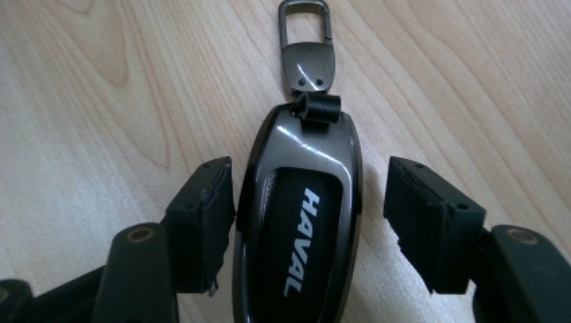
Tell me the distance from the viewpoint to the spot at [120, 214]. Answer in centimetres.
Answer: Approximately 11.2 cm.
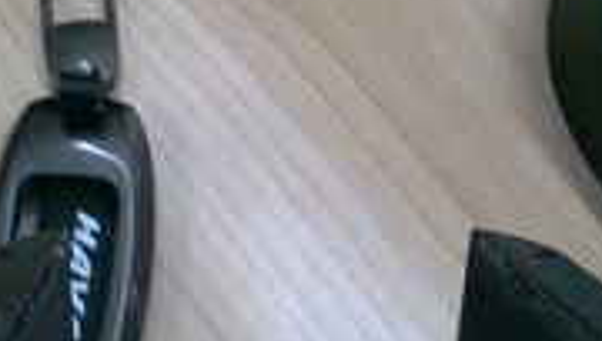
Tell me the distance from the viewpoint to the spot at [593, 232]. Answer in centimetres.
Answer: Approximately 20.5 cm.
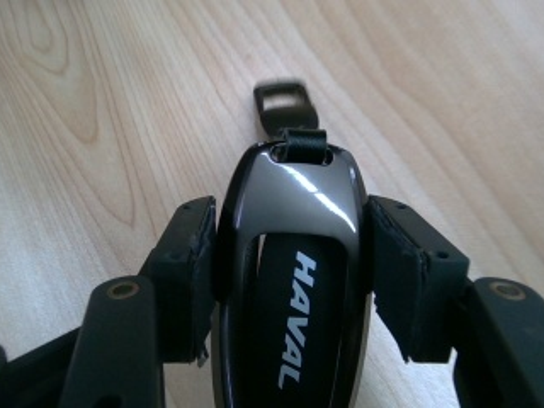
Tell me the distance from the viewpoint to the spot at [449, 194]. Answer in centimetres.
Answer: Approximately 14.5 cm.
